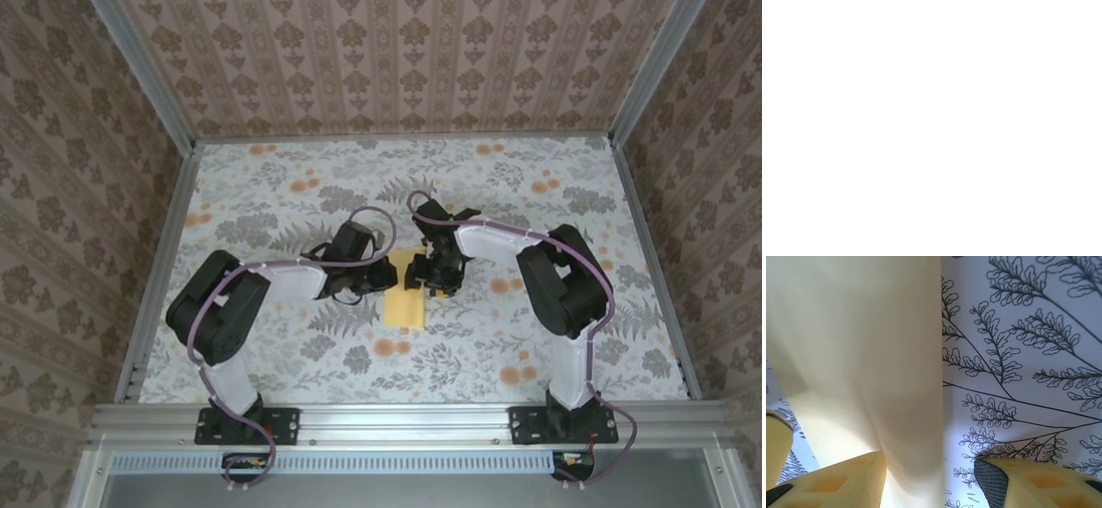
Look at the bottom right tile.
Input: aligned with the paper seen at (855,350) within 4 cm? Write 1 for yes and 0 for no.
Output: 0
